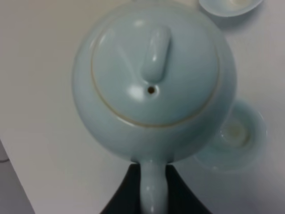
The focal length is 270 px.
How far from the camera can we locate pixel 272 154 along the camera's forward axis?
22.5cm

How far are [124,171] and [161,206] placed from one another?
0.205 m

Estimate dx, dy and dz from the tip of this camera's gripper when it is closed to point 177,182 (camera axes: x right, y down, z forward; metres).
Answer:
(0.009, -0.002, -0.021)

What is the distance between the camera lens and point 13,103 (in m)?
0.371

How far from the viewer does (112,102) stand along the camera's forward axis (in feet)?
0.281

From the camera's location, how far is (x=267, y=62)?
0.227 m

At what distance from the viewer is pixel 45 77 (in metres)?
0.342

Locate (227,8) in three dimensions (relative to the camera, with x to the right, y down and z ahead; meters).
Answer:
(0.065, -0.079, 0.216)

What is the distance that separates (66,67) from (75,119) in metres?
0.064

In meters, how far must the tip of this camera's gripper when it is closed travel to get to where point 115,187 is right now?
0.186

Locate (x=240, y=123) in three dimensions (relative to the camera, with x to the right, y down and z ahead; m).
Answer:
(0.078, 0.012, 0.222)

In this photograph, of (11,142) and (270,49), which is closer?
(270,49)

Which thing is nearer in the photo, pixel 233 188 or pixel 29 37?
pixel 233 188

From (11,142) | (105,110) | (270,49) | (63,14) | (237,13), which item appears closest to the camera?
(105,110)

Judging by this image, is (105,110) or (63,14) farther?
(63,14)

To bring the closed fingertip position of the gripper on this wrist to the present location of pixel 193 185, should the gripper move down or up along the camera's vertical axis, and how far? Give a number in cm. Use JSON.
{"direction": "down", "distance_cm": 4.2}

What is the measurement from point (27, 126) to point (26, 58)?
0.292 ft

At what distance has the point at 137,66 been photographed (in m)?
0.084

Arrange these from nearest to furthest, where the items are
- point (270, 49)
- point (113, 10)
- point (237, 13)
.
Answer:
point (237, 13) → point (270, 49) → point (113, 10)

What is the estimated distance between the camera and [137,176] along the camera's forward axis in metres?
0.107

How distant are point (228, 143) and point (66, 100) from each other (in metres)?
0.197

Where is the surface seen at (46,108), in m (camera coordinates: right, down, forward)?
(-0.124, 0.000, 0.343)

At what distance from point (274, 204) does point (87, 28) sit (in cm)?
25.8

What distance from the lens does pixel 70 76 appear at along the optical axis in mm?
323

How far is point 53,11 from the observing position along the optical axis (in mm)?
334

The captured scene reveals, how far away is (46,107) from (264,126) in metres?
0.254

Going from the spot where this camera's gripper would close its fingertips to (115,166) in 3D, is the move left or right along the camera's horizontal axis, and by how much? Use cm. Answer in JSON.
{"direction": "left", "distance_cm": 3.6}
